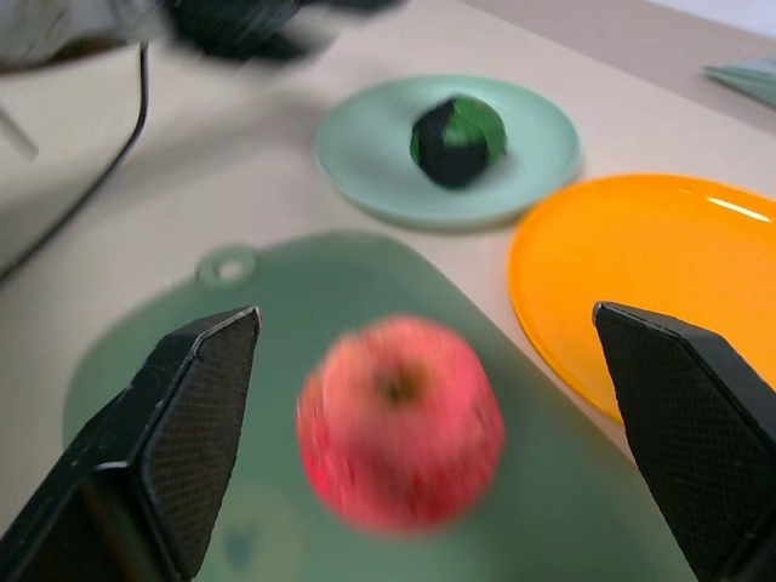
Any idea how wide the pink-red apple seen at x=400, y=424 is? Answer in cm. Tell me briefly. The physical width of the pink-red apple seen at x=400, y=424 comes out to 7.4 centimetres.
